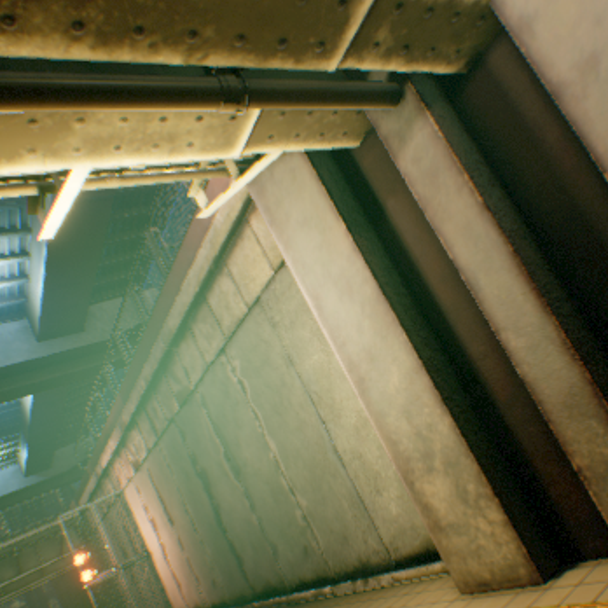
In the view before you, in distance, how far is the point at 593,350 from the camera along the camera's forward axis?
411 centimetres

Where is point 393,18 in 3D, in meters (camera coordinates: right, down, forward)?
(0.61, -1.84, 3.78)

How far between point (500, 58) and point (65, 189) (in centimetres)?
376

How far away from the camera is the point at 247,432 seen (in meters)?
10.9

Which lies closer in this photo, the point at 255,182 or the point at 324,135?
the point at 324,135

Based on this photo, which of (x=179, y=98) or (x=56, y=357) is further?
(x=56, y=357)

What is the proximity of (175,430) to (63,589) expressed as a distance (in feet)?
128

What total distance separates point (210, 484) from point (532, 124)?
36.9ft

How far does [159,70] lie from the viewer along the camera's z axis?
4.53 meters

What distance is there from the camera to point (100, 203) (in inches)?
819

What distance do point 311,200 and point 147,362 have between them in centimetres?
894

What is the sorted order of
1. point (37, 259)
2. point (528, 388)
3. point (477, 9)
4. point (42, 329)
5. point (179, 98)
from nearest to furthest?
point (179, 98) → point (477, 9) → point (528, 388) → point (37, 259) → point (42, 329)

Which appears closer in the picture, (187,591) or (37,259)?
(187,591)

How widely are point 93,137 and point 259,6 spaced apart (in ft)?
5.41

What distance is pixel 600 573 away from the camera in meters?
4.24

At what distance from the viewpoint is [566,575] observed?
4577 millimetres

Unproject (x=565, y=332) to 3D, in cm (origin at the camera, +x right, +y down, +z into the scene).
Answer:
(200, 22, 406)

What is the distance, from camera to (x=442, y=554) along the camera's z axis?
5754 mm

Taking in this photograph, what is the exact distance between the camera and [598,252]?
408cm

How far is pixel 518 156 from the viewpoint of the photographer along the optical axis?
448 cm

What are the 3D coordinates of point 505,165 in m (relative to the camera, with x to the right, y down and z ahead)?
(1.69, -1.14, 4.59)

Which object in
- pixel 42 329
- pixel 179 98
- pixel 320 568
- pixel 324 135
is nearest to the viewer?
pixel 179 98

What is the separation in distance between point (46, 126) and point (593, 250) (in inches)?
155
